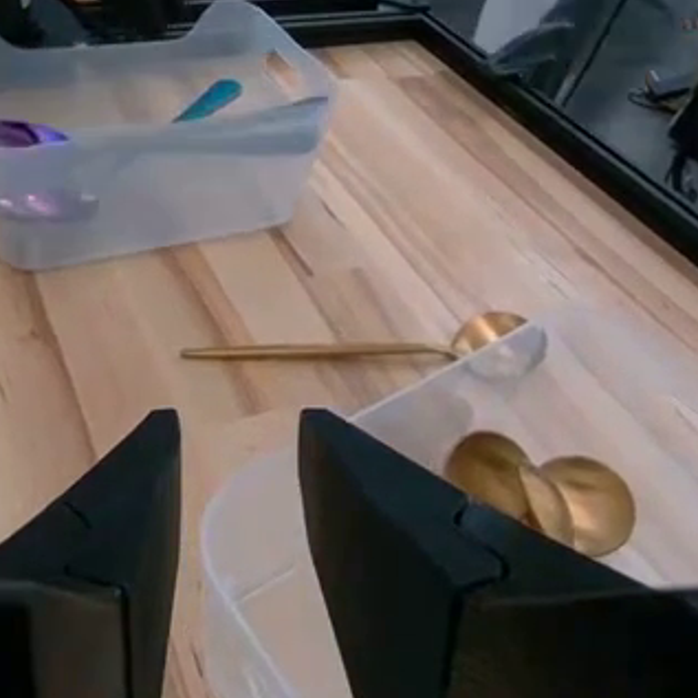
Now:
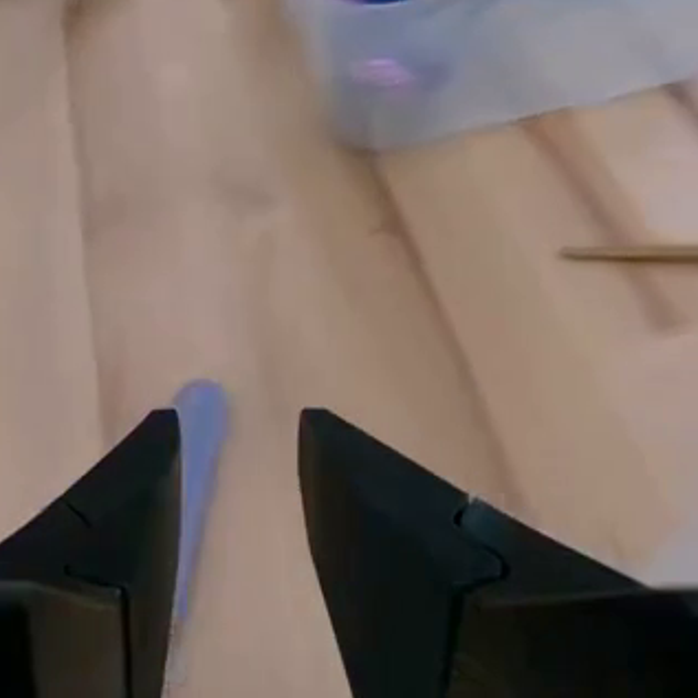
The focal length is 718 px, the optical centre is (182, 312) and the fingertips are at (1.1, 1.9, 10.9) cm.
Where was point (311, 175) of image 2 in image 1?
out of view
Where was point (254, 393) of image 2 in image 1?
out of view
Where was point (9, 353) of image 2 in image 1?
out of view
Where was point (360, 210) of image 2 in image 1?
[14, 320]
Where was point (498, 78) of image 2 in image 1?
[139, 215]
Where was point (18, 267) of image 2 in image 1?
out of view
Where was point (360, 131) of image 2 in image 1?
[17, 253]
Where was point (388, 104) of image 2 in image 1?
[43, 232]
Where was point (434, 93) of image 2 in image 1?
[84, 225]
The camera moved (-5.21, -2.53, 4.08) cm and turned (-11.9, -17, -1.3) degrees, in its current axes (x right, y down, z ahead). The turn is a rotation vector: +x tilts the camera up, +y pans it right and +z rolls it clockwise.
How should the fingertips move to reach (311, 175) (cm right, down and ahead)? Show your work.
In image 1: out of view, so can't triangulate
Estimated depth ≈ 32.6 cm
Right of the camera = (x − centre x) × depth ÷ focal length = (311 − 182) × 32.6 ÷ 718 = 5.9 cm
Down from the camera = (y − centre y) × depth ÷ focal length = (175 − 312) × 32.6 ÷ 718 = -6.2 cm
From the fingertips = (right, down, depth) − fingertips = (5.9, -6.2, 32.6) − (1.1, 1.9, 10.9) = (4.8, -8.1, 21.7) cm
Would the fingertips close on that exact spot? no
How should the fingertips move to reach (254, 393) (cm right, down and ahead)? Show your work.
In image 1: out of view, so can't triangulate
Estimated depth ≈ 27.0 cm
Right of the camera = (x − centre x) × depth ÷ focal length = (254 − 182) × 27.0 ÷ 718 = 2.7 cm
Down from the camera = (y − centre y) × depth ÷ focal length = (393 − 312) × 27.0 ÷ 718 = 3.0 cm
From the fingertips = (right, down, depth) − fingertips = (2.7, 3.0, 27.0) − (1.1, 1.9, 10.9) = (1.6, 1.1, 16.1) cm
Would the fingertips close on that exact spot? no
